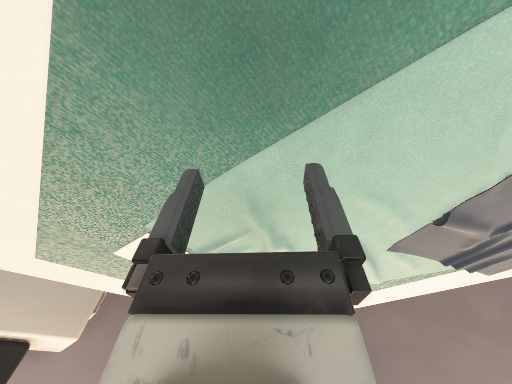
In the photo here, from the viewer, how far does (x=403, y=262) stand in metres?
0.383

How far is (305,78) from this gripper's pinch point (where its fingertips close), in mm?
99

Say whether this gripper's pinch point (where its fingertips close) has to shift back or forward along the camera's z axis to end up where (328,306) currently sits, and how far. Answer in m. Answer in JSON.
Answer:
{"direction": "back", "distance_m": 0.074}

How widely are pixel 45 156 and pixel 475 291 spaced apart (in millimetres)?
2160

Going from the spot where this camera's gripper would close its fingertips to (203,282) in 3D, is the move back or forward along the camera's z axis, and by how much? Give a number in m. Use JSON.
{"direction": "back", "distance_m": 0.066}

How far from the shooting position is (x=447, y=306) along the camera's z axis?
53.72 inches

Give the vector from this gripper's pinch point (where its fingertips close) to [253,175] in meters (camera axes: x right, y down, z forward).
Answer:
(0.000, -0.009, 0.106)

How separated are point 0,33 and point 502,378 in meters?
2.176

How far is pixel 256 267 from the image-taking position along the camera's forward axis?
66mm

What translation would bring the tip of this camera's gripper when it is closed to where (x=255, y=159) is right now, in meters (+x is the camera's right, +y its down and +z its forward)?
(0.002, -0.026, 0.088)

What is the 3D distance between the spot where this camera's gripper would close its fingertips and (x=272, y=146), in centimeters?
8.7

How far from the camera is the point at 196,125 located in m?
0.192

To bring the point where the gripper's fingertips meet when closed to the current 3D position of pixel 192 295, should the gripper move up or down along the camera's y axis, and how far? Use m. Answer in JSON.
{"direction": "down", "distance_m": 0.044}

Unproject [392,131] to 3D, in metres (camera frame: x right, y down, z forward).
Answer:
(0.136, -0.060, 0.191)

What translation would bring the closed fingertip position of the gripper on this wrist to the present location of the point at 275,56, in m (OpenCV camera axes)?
(0.018, -0.095, 0.020)

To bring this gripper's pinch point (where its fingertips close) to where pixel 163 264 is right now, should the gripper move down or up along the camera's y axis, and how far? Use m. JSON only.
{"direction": "down", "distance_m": 0.037}

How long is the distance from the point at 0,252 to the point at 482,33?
0.791m

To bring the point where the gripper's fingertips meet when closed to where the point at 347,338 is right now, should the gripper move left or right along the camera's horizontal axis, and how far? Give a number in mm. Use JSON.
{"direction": "right", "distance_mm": 26}

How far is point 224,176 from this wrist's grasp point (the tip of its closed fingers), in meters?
0.114

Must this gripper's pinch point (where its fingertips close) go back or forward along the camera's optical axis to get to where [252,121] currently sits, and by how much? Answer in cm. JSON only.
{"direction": "forward", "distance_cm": 5.8}
